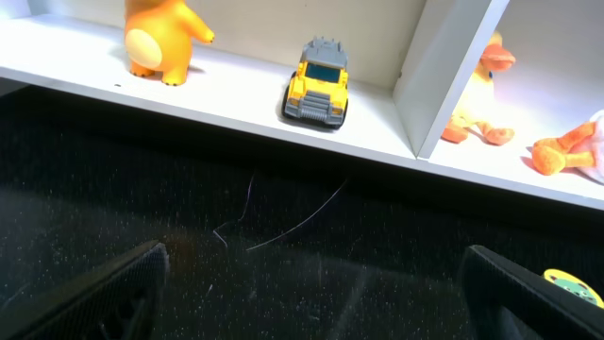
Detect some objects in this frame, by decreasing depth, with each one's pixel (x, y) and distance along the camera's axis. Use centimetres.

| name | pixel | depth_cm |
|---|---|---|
| orange dinosaur figurine | [477, 99] | 33.5 |
| yellow green round object | [572, 284] | 30.5 |
| orange dinosaur figurine | [582, 148] | 29.7 |
| orange dinosaur figurine | [159, 34] | 28.9 |
| yellow toy truck | [317, 92] | 27.0 |

